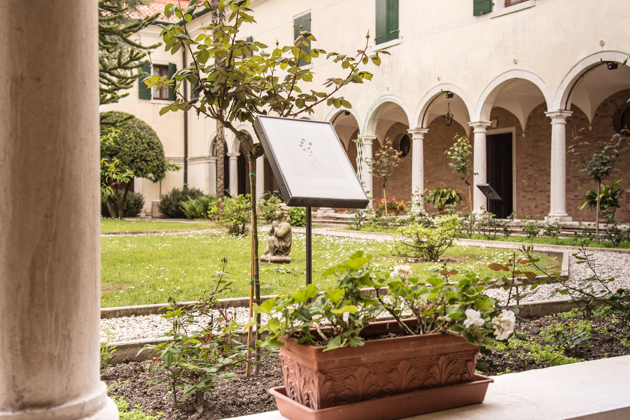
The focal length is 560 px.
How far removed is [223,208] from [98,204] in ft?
44.8

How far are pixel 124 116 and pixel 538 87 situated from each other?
1369 cm

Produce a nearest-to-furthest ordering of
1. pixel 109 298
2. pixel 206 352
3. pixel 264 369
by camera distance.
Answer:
1. pixel 206 352
2. pixel 264 369
3. pixel 109 298

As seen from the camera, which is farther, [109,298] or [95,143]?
[109,298]

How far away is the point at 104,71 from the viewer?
7.11 m

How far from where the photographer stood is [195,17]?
68.5 ft

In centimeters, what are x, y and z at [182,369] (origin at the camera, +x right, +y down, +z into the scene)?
(-65, 79, 278)

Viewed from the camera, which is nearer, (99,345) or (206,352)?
(99,345)

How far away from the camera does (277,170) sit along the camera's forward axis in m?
2.52

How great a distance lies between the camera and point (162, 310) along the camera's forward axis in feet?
16.3

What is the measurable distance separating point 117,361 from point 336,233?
30.9ft

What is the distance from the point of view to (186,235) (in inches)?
498

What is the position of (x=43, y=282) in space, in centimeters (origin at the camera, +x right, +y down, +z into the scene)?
(-71, 19, 149)

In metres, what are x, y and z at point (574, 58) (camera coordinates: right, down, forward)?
(5.16, -3.02, 11.02)

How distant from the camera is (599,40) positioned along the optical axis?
10.6 meters

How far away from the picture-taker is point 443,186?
15.7m

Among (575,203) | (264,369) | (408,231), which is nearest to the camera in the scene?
(264,369)

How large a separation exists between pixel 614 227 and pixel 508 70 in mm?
4303

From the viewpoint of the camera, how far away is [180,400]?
2575mm

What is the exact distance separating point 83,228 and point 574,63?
11486 millimetres

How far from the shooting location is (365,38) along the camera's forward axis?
577 inches

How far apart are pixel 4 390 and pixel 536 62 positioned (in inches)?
478

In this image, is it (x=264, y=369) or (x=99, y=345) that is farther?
(x=264, y=369)
